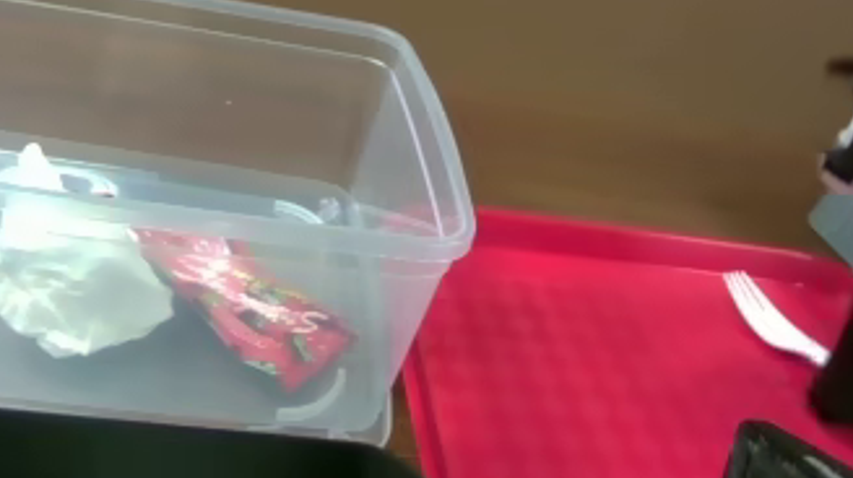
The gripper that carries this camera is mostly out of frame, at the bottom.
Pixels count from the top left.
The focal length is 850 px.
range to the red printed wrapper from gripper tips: 7.3 inches
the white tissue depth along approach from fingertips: 6.0 inches
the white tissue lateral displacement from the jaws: 3.0 inches to the left
